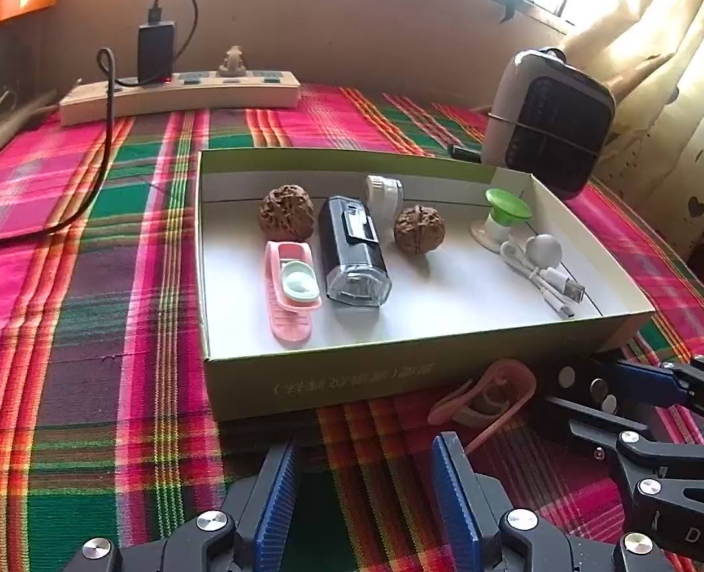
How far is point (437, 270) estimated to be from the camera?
219mm

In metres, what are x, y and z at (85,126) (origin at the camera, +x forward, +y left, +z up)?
(0.306, 0.259, 0.166)

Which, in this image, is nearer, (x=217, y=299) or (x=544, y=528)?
(x=544, y=528)

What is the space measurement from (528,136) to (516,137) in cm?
1.1

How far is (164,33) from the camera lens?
307 millimetres

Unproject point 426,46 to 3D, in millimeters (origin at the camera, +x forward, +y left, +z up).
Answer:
(530, -110, 374)

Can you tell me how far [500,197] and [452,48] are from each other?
43.8 cm

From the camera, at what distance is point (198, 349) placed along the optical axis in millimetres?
151

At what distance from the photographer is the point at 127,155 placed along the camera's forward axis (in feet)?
0.863

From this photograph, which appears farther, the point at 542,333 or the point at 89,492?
the point at 542,333

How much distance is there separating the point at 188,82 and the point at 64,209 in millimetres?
209

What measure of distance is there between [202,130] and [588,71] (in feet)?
1.980

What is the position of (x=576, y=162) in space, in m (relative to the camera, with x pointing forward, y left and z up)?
(0.320, -0.206, 0.122)

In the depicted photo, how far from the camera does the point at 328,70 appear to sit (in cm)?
53.2

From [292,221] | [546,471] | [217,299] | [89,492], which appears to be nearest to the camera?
[89,492]

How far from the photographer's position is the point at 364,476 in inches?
4.94

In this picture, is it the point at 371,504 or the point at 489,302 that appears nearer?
the point at 371,504

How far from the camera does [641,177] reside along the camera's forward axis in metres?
0.647

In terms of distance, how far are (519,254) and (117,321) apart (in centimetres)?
22.7

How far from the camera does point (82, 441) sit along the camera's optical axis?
11.0cm

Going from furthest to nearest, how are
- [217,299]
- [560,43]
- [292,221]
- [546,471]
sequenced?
1. [560,43]
2. [292,221]
3. [217,299]
4. [546,471]

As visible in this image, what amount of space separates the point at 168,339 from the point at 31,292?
0.088 metres

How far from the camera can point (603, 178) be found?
27.61 inches
